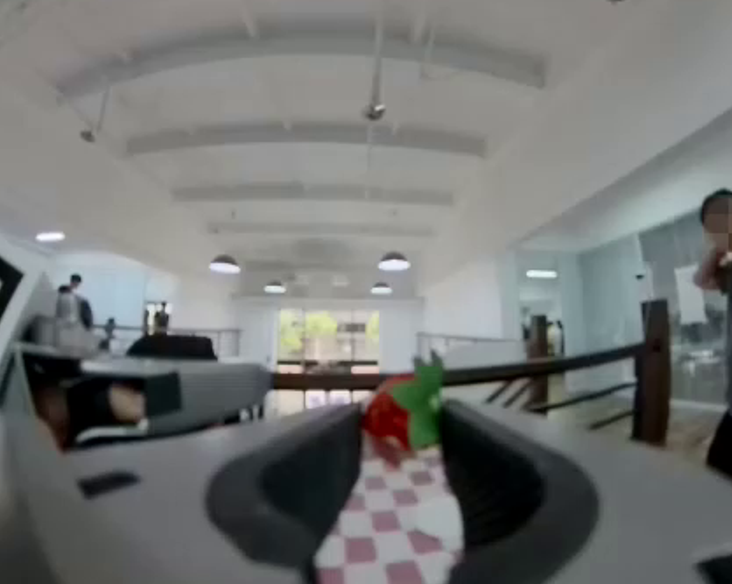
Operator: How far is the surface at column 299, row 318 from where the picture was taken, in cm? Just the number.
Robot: 665.6
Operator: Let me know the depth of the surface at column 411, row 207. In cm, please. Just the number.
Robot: 500.5
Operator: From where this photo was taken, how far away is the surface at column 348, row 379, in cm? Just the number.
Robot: 98.8
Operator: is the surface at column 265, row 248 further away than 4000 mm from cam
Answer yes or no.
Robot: Yes.
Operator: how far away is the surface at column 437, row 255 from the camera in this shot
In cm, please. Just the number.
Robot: 588.9
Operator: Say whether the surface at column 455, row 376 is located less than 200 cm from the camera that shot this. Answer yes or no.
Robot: Yes.
